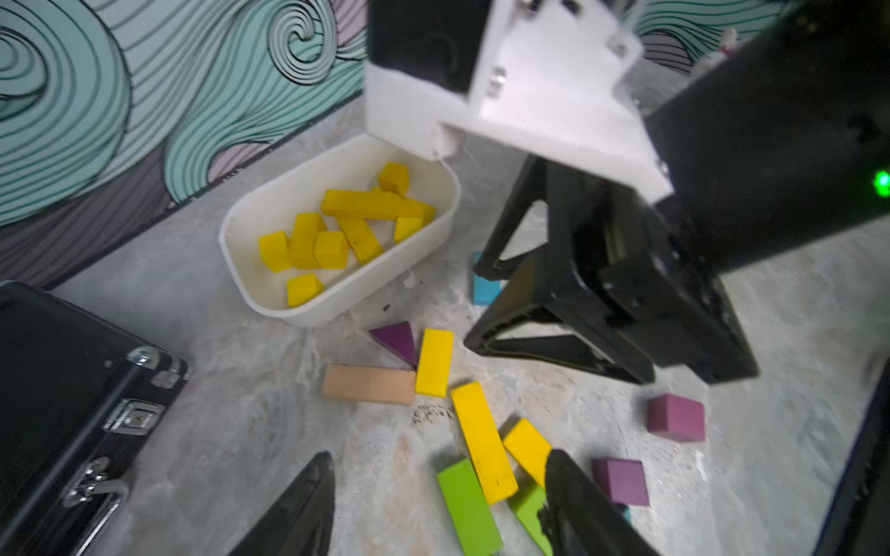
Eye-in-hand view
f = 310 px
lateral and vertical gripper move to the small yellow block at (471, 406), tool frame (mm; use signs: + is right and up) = (+29, -137)
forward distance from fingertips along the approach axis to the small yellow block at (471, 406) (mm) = 147
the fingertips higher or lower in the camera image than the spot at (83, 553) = higher
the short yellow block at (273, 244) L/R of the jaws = left
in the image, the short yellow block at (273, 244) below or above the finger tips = above
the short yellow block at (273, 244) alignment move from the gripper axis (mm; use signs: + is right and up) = (-189, -36)
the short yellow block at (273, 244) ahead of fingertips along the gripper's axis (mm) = 275
